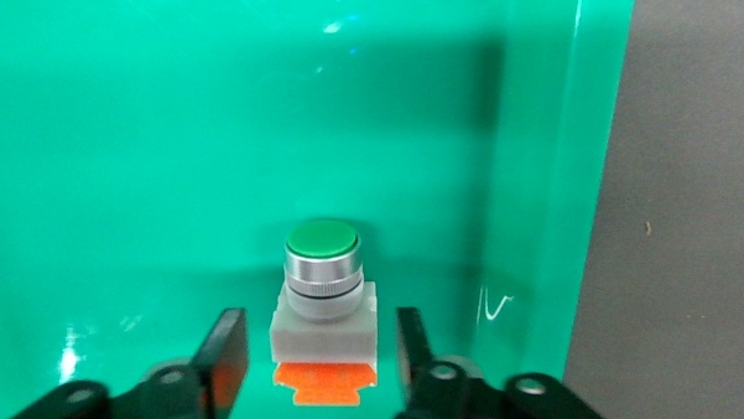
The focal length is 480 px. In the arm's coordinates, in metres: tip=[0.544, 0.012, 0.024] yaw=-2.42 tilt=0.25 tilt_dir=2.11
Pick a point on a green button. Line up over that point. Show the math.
Green button: pixel (322, 310)
Going straight down, the gripper lands at: (321, 354)
Offset right in the image ≈ 0.001 m
Offset up in the image ≈ 0.016 m
Image right, in the arm's axes = (cos(yaw), sin(yaw)) = (cos(-2.42), sin(-2.42)) = (-0.751, -0.661)
Image up, in the arm's axes = (-sin(yaw), cos(yaw)) = (0.661, -0.751)
Move = offset right · image right + offset up · image up = 0.001 · (-0.751, -0.661) + 0.016 · (0.661, -0.751) = (0.010, -0.013) m
Target = tip + move = (0.544, 0.012) + (0.010, -0.013) = (0.554, -0.001) m
Distance to move = √(0.010² + (-0.013)²) = 0.016 m
Lined up before moving (within 0.02 m)? 0.016 < 0.02, so yes
